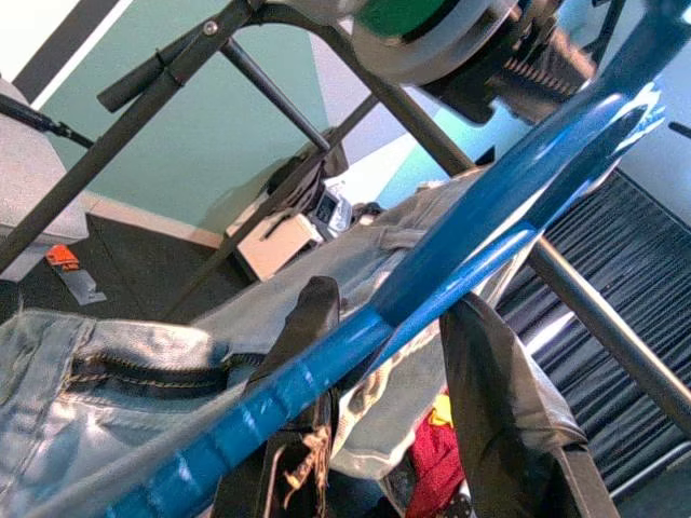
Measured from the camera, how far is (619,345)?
12.21 inches

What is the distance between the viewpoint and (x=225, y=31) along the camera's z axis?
37.0 centimetres

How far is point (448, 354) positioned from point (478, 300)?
0.043 feet

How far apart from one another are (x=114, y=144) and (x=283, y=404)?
43.5 centimetres

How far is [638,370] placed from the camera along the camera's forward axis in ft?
1.002

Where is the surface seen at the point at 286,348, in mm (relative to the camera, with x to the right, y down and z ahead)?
(-10, 16, 76)

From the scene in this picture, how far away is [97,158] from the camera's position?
1.396ft

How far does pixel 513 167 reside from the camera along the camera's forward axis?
2.71 inches

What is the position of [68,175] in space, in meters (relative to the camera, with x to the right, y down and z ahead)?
(-0.271, -0.078, 0.427)

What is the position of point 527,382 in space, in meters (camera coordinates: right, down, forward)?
(0.029, 0.020, 0.070)

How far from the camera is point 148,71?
36.8cm

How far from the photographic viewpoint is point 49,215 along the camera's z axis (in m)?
0.442

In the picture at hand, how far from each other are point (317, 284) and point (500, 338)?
42mm

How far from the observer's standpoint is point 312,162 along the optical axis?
751mm

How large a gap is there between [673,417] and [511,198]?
33.1cm

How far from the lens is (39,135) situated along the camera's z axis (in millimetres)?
980
